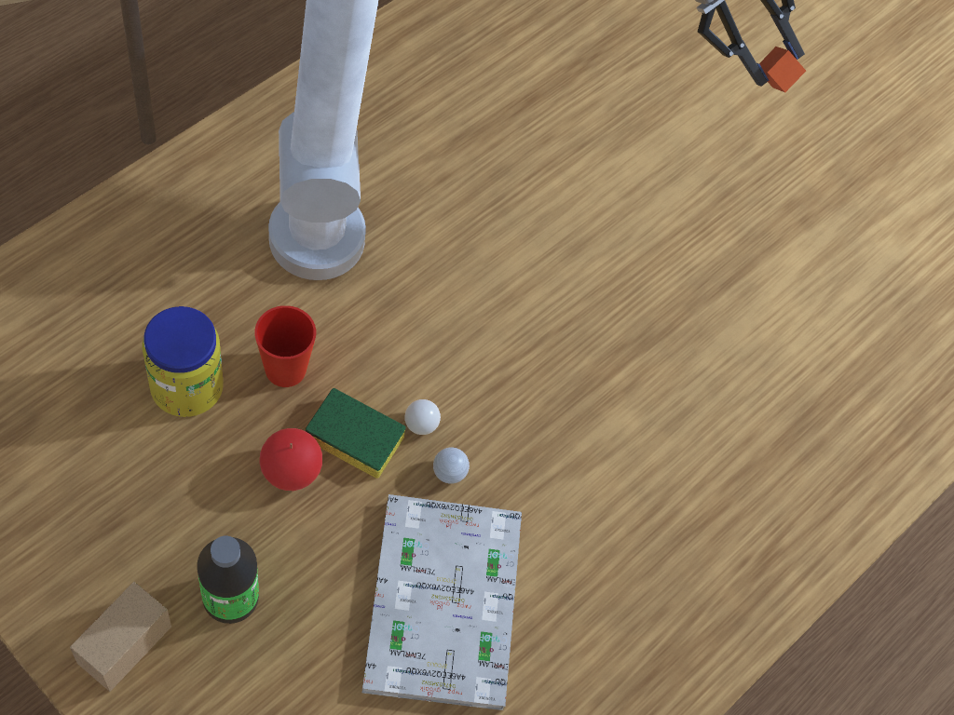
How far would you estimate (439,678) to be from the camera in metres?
1.58

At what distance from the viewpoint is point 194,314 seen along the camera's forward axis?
1.63 metres

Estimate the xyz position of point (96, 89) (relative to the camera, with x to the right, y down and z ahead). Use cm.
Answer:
(-71.7, -50.5, 270.6)

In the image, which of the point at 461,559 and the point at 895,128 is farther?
the point at 895,128

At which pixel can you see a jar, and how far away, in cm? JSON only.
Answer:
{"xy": [183, 361], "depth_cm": 160.4}

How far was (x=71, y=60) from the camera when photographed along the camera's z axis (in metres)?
2.73

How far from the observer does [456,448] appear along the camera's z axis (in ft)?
5.56

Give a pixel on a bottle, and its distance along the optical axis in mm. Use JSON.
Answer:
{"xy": [228, 579], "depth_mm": 1499}

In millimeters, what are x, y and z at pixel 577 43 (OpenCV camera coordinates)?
(143, -449, 2049)

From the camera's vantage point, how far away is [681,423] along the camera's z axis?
5.851 feet

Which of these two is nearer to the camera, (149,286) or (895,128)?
(149,286)

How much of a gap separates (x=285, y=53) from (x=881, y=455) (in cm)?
151.3

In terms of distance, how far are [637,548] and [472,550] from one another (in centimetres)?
20.0

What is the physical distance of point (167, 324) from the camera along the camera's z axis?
1.62 m

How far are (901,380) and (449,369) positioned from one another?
585 millimetres

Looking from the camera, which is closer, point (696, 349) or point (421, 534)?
point (421, 534)

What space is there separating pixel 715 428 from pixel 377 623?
1.615ft

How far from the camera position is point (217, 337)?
1.64 m

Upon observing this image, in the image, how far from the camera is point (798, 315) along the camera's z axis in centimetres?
187.7
